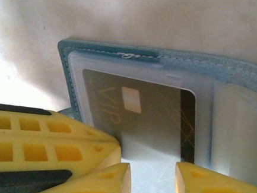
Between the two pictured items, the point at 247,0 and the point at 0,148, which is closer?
the point at 247,0

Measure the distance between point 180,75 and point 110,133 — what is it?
0.05m

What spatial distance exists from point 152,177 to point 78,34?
0.08 metres

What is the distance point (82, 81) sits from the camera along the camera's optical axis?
11.5 cm

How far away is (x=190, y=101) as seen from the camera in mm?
82

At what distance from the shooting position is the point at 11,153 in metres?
0.09

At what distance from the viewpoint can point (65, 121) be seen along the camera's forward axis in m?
0.11

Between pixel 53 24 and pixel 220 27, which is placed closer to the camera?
pixel 220 27

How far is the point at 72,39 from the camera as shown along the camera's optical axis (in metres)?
0.12

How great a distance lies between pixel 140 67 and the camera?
0.296 feet

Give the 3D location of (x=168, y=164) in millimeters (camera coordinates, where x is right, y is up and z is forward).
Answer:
(18, -29, 102)

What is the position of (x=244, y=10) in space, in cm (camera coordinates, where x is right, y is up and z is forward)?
(3.5, 2.6, 6.6)

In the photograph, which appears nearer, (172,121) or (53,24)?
(172,121)

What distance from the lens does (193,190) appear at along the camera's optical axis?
6.7 centimetres

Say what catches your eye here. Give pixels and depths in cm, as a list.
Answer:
- pocketed credit card (140,115): 9.9 cm

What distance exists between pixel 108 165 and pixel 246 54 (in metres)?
0.07

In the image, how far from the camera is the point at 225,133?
3.19 inches

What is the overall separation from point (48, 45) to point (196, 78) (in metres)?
0.09
